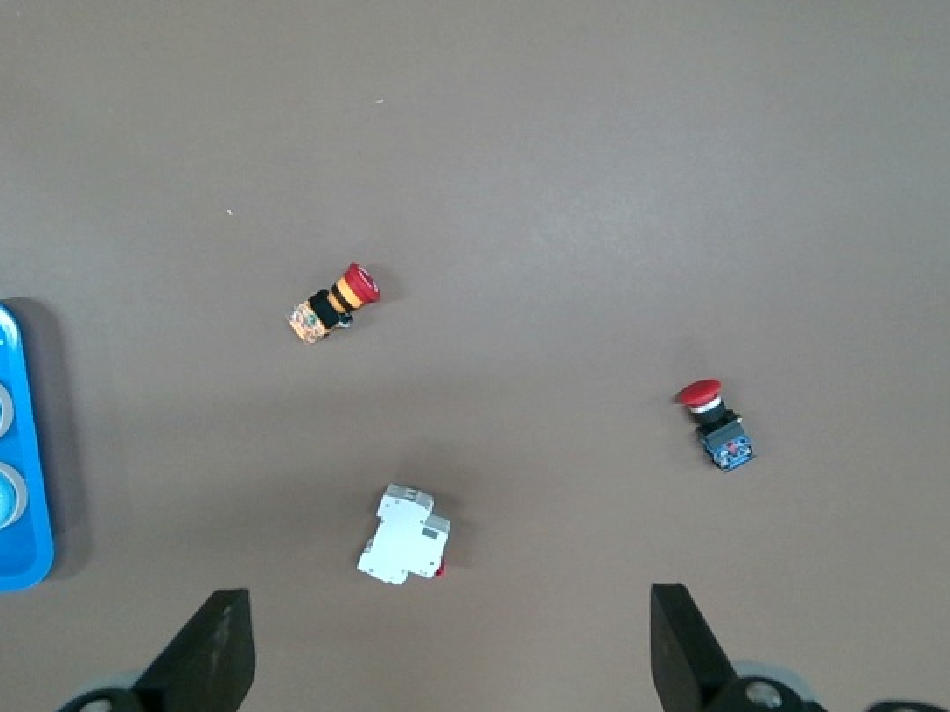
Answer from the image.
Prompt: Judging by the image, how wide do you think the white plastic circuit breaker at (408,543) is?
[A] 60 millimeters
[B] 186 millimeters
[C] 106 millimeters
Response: [A]

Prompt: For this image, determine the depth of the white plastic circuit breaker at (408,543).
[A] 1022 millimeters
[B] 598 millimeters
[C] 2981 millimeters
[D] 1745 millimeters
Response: [B]

